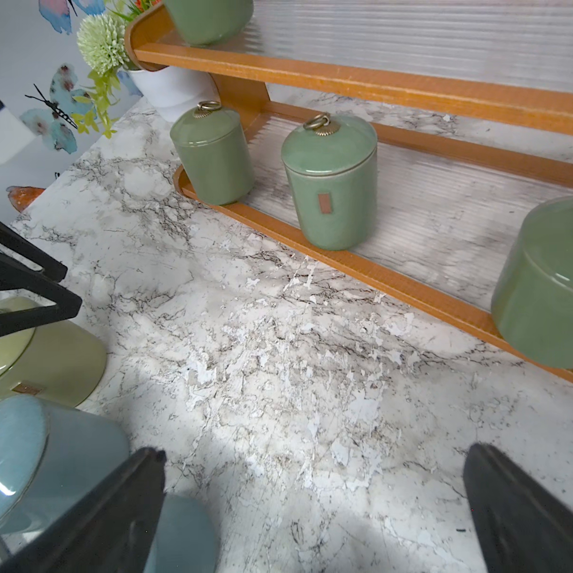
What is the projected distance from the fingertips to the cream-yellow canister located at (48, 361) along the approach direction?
15.9 cm.
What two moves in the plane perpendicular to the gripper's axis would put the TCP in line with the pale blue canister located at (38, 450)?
Left: 18.0 cm / down: 9.5 cm.
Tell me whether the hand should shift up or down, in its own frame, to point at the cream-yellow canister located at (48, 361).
Down.
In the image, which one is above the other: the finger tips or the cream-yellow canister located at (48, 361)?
The cream-yellow canister located at (48, 361).
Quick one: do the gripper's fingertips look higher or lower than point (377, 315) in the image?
Lower.
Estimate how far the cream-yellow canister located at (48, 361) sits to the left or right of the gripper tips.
Left: 23.3 cm.
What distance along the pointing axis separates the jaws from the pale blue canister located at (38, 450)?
7.8 cm.
